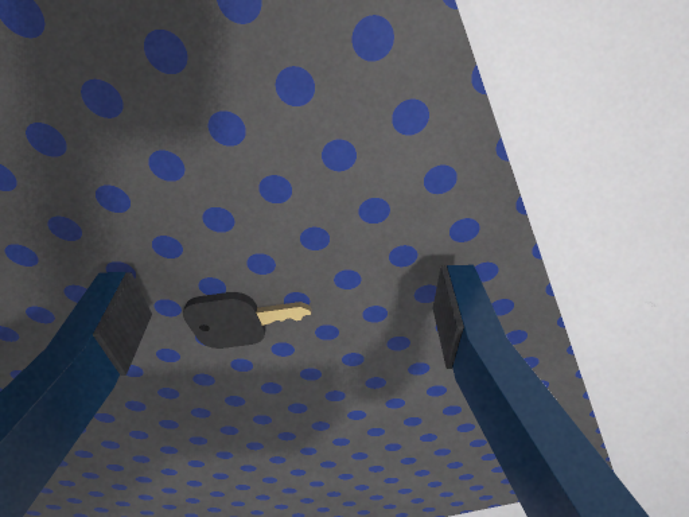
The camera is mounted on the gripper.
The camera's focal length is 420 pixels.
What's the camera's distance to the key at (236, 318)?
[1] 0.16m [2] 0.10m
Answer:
1
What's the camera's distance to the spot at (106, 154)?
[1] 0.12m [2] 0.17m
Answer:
1
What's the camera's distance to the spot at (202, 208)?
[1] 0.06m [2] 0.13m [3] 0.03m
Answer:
2
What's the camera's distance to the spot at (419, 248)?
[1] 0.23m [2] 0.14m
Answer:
2
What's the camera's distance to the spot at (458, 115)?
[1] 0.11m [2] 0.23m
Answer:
1
